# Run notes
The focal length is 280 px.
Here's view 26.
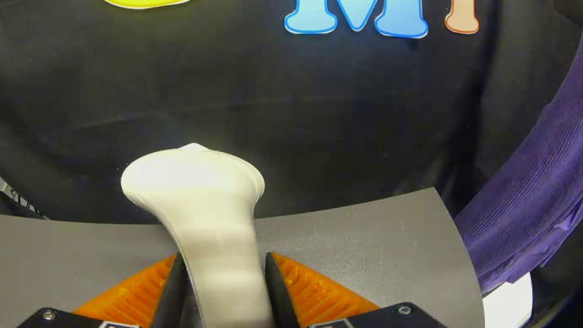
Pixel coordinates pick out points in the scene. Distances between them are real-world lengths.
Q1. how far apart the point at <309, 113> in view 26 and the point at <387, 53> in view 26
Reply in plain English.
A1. They're about 27.5 centimetres apart.

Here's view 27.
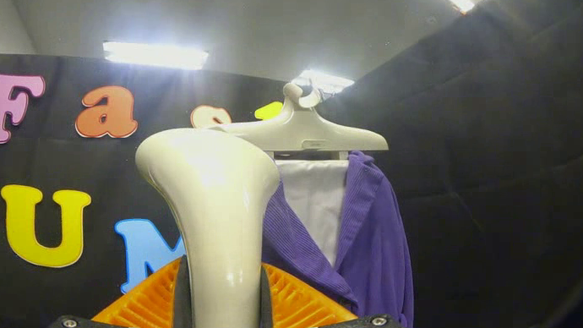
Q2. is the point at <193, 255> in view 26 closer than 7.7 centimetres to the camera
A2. No.

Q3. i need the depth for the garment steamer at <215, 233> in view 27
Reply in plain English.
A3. Looks like 11.8 centimetres.

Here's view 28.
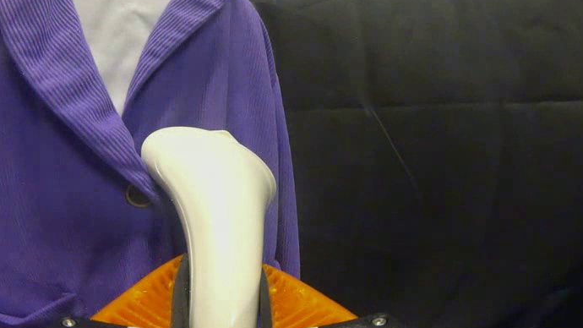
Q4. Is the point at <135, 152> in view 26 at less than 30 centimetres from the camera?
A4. No.

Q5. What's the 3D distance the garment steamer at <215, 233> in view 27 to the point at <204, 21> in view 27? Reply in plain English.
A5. Somewhere around 258.0 centimetres.

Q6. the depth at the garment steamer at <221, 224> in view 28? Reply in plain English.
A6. About 12.9 centimetres from the camera.

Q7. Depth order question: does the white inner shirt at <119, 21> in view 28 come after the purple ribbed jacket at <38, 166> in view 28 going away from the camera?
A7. Yes.

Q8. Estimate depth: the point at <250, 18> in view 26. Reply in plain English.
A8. The point at <250, 18> in view 26 sits about 47.9 centimetres away.

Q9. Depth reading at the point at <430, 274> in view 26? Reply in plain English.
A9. That's 20.9 centimetres.

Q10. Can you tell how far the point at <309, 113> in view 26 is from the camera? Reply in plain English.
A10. About 70.1 centimetres.

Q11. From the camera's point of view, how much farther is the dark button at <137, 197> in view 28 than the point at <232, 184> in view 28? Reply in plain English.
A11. Estimated 2.5 centimetres.

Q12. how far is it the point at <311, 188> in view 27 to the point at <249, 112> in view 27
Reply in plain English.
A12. Estimated: 84.1 centimetres.

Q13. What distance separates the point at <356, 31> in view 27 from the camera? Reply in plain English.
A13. It's roughly 258.3 centimetres from the lens.

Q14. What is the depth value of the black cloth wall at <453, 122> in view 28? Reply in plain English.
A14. Its depth is about 51.1 centimetres.

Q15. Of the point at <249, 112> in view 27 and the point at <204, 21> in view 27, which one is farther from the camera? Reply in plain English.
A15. My answer is the point at <204, 21> in view 27.

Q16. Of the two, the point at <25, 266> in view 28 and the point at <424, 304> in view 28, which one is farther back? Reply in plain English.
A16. The point at <424, 304> in view 28, I'd say.

